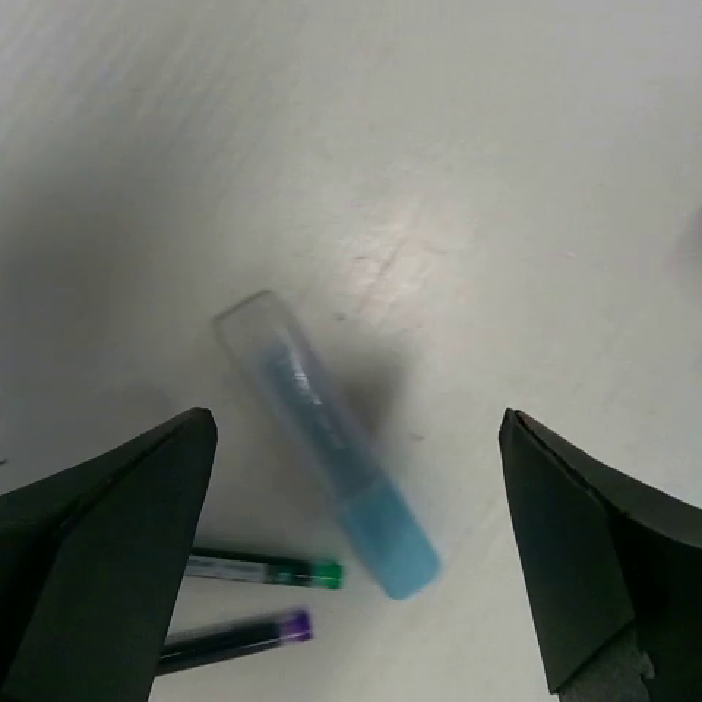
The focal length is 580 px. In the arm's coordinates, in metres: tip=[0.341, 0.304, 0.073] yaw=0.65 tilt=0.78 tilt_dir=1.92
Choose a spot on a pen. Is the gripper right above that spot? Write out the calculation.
Pen: at (186, 651)
Spot straight below the gripper: (319, 384)
Error right in the image ≈ -0.049 m
Error up in the image ≈ -0.094 m
Image right, in the arm's axes = (cos(yaw), sin(yaw)) = (cos(0.65), sin(0.65)) = (0.796, 0.605)
Image up, in the arm's axes = (-sin(yaw), cos(yaw)) = (-0.605, 0.796)
Move = error right × image right + error up × image up = -0.049 × (0.796, 0.605) + (-0.094) × (-0.605, 0.796) = (0.018, -0.104) m
Target = tip + move = (0.341, 0.304) + (0.018, -0.104) = (0.359, 0.200) m
Distance to move = √(0.018² + (-0.104)²) = 0.106 m
Lined up (within 0.02 m)? 0.106 ≥ 0.02, so no
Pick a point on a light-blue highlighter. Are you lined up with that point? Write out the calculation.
Light-blue highlighter: at (261, 332)
Spot straight below the gripper: (319, 384)
Error right in the image ≈ -0.020 m
Error up in the image ≈ 0.019 m
Image right, in the arm's axes = (cos(yaw), sin(yaw)) = (cos(0.65), sin(0.65)) = (0.796, 0.605)
Image up, in the arm's axes = (-sin(yaw), cos(yaw)) = (-0.605, 0.796)
Move = error right × image right + error up × image up = -0.020 × (0.796, 0.605) + 0.019 × (-0.605, 0.796) = (-0.027, 0.003) m
Target = tip + move = (0.341, 0.304) + (-0.027, 0.003) = (0.314, 0.307) m
Distance to move = √((-0.027)² + 0.003²) = 0.027 m
Lined up (within 0.02 m)? 0.027 ≥ 0.02, so no
